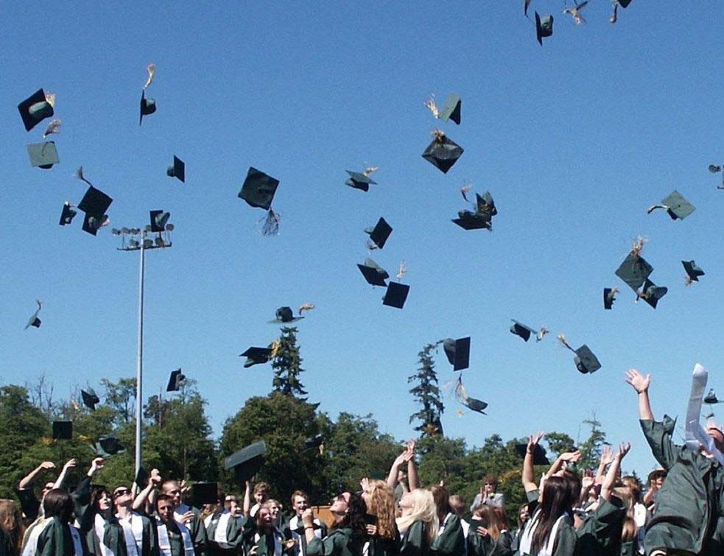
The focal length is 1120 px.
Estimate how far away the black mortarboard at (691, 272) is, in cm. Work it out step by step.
Edges: (681, 261), (699, 280)
True size ≈ 33.7 cm
Apparent size = √((699 - 681)² + (280 - 261)²) = 26 px
Depth = focal length · true size / apparent size = 1120 · 33.7 / 26 = 1451.7 cm
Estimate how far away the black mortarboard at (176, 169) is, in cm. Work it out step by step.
Edges: (176, 155), (176, 179)
True size ≈ 29.9 cm
Apparent size = 179 - 155 = 24 px
Depth = focal length · true size / apparent size = 1120 · 29.9 / 24 = 1395.3 cm
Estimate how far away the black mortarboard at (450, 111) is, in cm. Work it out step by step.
Edges: (455, 95), (455, 124)
True size ≈ 33.7 cm
Apparent size = 124 - 95 = 29 px
Depth = focal length · true size / apparent size = 1120 · 33.7 / 29 = 1301.5 cm
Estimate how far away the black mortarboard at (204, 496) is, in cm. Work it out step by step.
Edges: (191, 494), (218, 494)
True size ≈ 25.7 cm
Apparent size = 218 - 191 = 27 px
Depth = focal length · true size / apparent size = 1120 · 25.7 / 27 = 1066.1 cm
